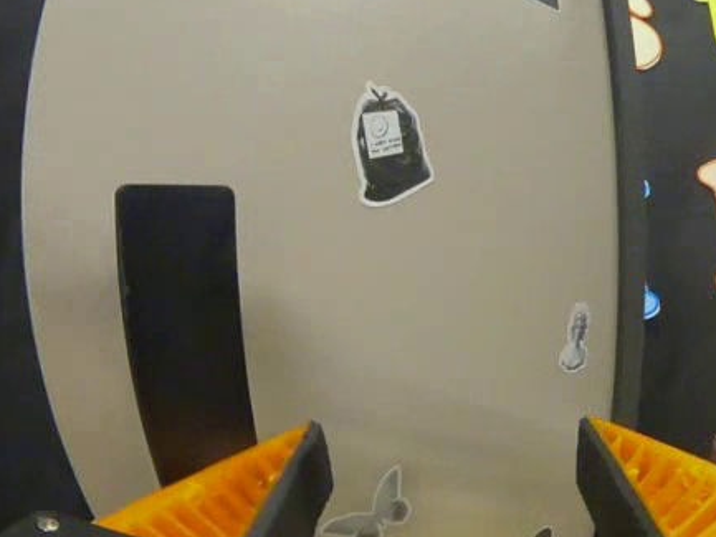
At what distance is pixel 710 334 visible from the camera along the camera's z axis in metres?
0.81

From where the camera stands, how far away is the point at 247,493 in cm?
12.1

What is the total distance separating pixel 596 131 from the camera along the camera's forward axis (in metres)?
0.31

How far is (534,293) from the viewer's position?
27.7 centimetres

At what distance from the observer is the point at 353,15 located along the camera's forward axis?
0.19 metres

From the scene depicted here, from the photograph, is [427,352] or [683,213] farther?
[683,213]

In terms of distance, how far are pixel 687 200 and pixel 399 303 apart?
861 mm

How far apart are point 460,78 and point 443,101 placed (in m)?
0.02

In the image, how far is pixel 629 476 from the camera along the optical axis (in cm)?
11.0

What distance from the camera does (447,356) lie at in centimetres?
24.0

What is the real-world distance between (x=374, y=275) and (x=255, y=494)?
114 mm

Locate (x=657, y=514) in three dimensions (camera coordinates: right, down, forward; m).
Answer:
(0.061, 0.065, 0.091)

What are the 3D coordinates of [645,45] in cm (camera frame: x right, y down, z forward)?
(58.2, -51.0, 87.8)

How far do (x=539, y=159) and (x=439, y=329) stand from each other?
123mm

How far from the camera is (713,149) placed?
2.698ft

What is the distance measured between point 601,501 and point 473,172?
0.570ft

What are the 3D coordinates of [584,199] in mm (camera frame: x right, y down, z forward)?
(138, -46, 300)

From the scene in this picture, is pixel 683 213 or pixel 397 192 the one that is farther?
pixel 683 213

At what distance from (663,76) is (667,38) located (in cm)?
11.1

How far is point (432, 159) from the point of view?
224 mm

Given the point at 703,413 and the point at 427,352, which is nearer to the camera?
the point at 427,352
